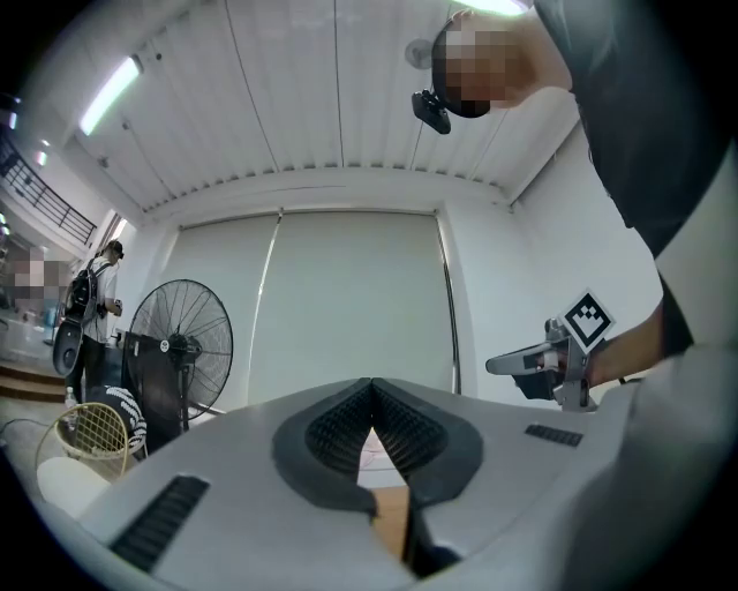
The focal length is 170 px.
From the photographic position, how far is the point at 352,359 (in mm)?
1256

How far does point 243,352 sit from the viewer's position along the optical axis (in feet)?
3.982

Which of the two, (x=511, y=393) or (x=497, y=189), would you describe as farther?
(x=497, y=189)

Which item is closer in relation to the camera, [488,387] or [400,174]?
[488,387]

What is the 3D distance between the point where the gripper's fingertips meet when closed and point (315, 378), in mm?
1280

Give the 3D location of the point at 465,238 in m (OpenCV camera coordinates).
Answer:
(0.888, -0.533, 1.422)

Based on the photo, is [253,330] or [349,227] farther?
[349,227]

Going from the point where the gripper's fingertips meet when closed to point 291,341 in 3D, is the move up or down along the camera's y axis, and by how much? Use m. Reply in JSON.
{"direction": "down", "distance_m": 0.292}

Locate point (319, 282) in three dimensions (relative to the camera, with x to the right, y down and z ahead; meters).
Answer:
(-0.401, -0.123, 1.433)

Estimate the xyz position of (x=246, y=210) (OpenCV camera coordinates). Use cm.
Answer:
(-134.2, -95.4, 158.4)

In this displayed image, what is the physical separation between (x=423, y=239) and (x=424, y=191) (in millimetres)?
497

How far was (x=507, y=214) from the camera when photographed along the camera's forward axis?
1604mm

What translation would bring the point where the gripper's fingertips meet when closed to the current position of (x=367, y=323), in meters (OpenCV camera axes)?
(-0.011, 0.157, 1.235)

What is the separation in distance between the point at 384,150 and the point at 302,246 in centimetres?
119.7

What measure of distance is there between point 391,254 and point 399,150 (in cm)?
101.9

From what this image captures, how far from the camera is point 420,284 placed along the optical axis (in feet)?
4.828

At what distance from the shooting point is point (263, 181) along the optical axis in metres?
1.477

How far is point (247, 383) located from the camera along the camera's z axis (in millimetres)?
1140

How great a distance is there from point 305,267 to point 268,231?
628mm

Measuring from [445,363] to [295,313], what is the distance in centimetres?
126.8

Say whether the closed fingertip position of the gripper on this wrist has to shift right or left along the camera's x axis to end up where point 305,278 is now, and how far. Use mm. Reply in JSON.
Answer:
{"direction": "left", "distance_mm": 543}

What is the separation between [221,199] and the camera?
1.450m

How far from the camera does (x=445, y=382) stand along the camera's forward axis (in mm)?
1233

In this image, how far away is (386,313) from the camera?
4.521 feet

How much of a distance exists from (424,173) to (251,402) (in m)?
2.636
